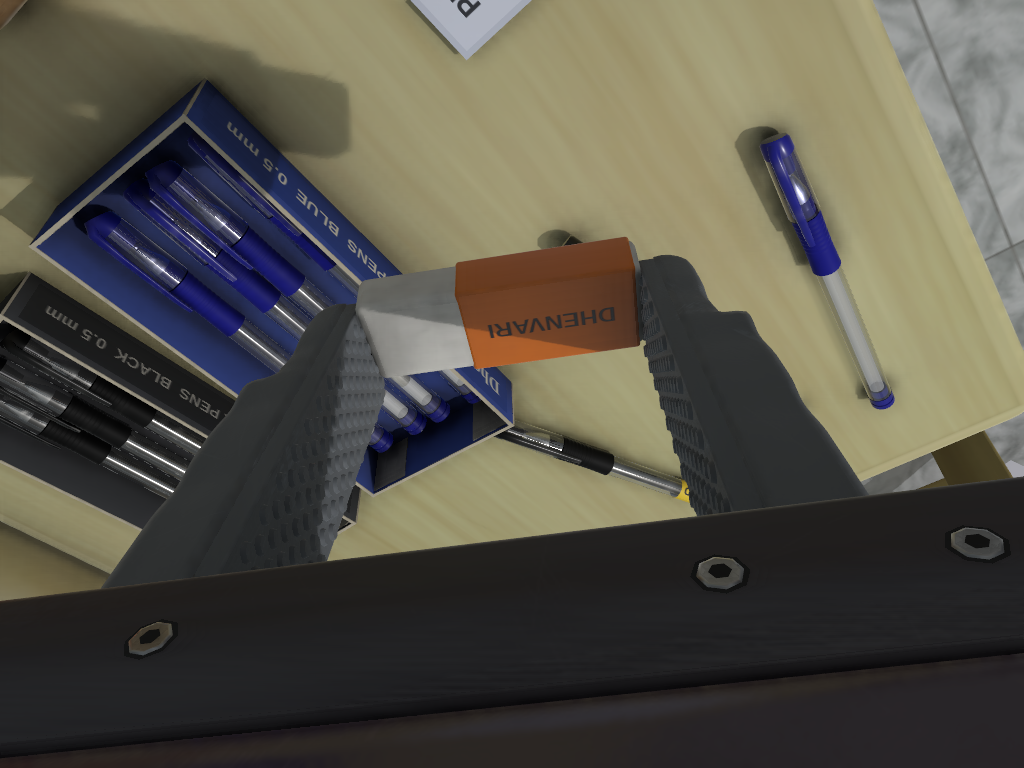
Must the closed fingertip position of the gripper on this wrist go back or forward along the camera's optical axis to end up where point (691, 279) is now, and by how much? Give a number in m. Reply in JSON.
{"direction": "back", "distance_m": 0.025}

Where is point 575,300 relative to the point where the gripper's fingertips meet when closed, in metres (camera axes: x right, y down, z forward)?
(0.015, -0.005, -0.012)

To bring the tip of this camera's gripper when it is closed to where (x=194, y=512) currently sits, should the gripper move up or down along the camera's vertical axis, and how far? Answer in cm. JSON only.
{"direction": "down", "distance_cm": 3.0}

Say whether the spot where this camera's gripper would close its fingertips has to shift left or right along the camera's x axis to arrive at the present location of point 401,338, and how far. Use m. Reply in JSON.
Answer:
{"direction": "left", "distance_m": 0.023}

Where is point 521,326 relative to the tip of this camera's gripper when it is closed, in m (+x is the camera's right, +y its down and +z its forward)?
(0.003, 0.000, -0.008)

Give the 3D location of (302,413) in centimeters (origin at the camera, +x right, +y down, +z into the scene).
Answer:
(-3.5, 0.5, 13.6)

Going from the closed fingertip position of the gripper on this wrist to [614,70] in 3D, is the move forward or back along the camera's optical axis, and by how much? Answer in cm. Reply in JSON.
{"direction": "forward", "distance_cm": 7.3}

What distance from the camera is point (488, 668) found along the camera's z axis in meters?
0.063

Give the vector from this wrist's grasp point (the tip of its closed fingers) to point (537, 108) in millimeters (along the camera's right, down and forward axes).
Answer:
(10, -78, 81)

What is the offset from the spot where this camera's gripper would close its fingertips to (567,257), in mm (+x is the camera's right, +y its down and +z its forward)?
(13, -15, -12)

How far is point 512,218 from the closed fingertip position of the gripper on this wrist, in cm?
12.0

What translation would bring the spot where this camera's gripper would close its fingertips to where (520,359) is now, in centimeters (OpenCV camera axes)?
(0.3, 0.7, -0.1)

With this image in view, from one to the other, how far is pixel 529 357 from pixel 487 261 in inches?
0.94

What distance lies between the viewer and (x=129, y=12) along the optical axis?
242 mm

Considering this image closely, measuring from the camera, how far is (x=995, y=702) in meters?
0.052

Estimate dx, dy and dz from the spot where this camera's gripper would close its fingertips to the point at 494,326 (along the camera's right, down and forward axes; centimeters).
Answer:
(-0.3, 0.0, -0.8)

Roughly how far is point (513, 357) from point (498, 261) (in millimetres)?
22

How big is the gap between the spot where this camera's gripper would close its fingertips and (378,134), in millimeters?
120

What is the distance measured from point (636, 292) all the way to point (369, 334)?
0.193 ft

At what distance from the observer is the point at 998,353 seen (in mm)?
349
